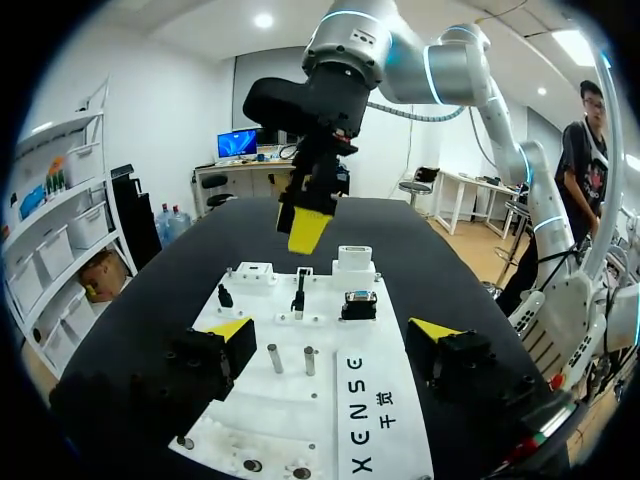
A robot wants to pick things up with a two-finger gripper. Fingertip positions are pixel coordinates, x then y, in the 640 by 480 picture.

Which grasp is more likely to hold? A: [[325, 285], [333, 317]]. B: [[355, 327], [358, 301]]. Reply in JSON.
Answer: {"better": "B", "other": "slips"}

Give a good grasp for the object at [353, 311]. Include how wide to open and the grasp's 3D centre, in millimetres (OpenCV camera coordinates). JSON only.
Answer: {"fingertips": [[328, 306], [388, 321]], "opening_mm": 73, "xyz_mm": [33, 80, 232]}

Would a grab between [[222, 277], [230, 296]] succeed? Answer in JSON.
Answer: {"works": false, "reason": "misses"}

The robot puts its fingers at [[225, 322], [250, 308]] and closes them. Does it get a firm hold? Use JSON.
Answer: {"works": false, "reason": "misses"}

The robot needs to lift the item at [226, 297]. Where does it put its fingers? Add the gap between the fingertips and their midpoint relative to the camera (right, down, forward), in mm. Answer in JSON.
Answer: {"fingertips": [[217, 312], [236, 297]], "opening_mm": 34, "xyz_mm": [-128, 75, 232]}

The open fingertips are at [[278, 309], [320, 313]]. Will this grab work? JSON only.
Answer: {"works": true}

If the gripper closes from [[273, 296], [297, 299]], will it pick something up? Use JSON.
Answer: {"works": false, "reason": "finger_hits_object"}

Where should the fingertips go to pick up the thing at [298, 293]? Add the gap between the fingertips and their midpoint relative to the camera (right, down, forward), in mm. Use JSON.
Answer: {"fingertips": [[289, 302], [315, 306]], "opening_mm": 32, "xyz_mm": [-34, 74, 251]}

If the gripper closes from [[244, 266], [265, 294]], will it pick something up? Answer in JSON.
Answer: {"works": true}

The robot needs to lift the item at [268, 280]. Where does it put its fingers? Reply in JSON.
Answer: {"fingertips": [[230, 277], [283, 279]]}

